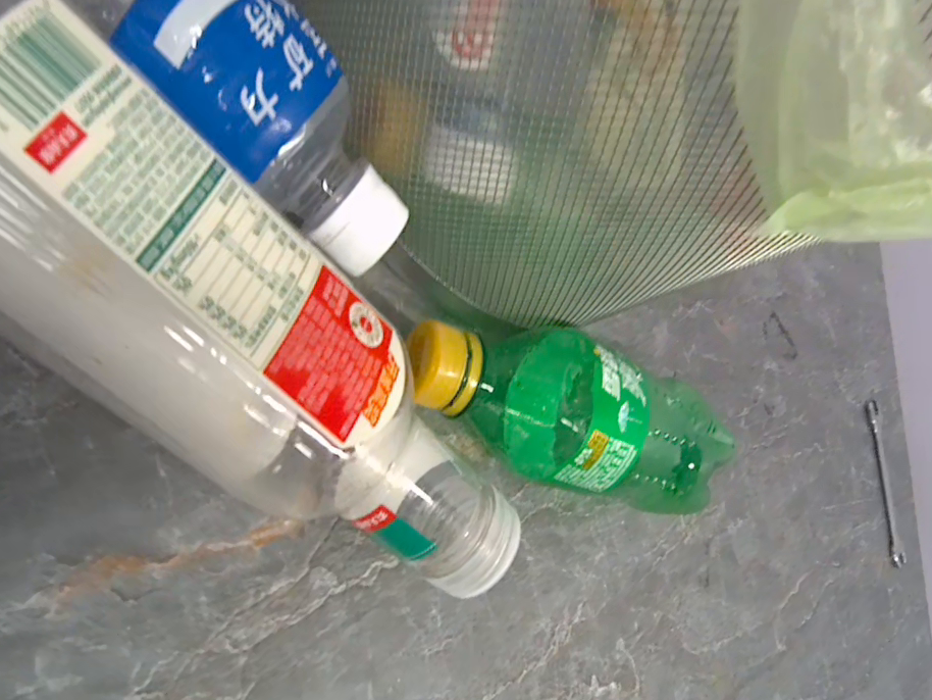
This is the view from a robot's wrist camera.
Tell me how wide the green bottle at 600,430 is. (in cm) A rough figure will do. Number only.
6
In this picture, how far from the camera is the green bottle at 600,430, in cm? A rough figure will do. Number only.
27
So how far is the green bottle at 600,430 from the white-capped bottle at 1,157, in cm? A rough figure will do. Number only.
19
